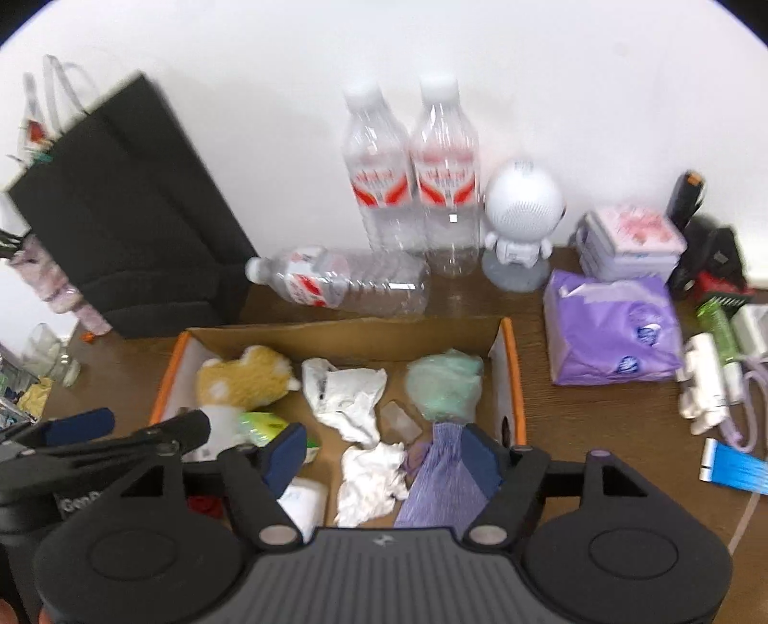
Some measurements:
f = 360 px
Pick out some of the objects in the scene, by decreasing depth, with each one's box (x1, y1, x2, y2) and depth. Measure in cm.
1. clear plastic bottle: [246, 246, 430, 316], 34.8 cm
2. cardboard box: [152, 317, 526, 526], 33.0 cm
3. yellow plush toy: [196, 346, 300, 412], 32.5 cm
4. crumpled white tissue: [302, 358, 387, 448], 30.9 cm
5. green plastic bag: [240, 412, 320, 464], 29.4 cm
6. white round-headed figurine: [483, 161, 565, 291], 29.4 cm
7. clear plastic bottle: [342, 83, 425, 253], 28.4 cm
8. green plastic bag: [405, 349, 483, 423], 27.7 cm
9. purple tissue pack: [544, 270, 682, 385], 27.4 cm
10. clear plastic bottle: [410, 77, 481, 277], 27.2 cm
11. crumpled white tissue: [336, 443, 408, 528], 26.8 cm
12. purple cloth: [394, 423, 487, 539], 25.0 cm
13. black paper bag: [9, 74, 255, 337], 25.0 cm

